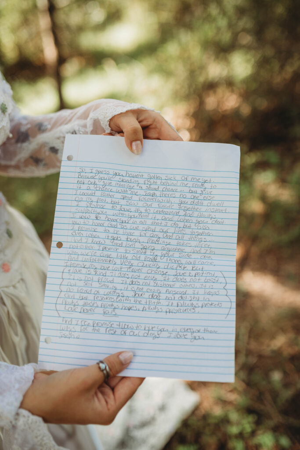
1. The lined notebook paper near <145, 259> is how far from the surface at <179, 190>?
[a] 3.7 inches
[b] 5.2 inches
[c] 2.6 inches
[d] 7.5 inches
a
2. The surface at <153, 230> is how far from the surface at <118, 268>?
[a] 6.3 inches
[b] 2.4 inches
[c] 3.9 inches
b
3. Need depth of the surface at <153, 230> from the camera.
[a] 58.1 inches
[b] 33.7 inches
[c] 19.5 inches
c
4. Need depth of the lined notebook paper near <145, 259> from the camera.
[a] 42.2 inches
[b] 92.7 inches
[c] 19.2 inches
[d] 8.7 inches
c
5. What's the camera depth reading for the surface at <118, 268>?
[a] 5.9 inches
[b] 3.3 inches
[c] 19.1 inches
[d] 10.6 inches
c
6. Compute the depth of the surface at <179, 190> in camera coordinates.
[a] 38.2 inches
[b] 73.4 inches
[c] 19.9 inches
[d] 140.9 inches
c
